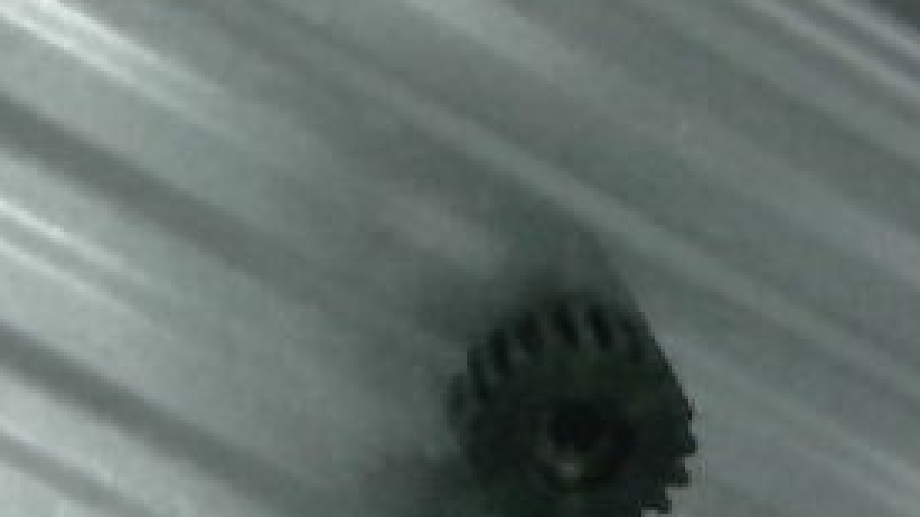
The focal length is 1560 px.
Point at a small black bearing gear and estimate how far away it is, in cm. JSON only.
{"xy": [572, 411], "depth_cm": 14.4}
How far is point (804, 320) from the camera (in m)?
0.153
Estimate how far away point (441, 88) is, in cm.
14.9
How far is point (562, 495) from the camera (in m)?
0.141
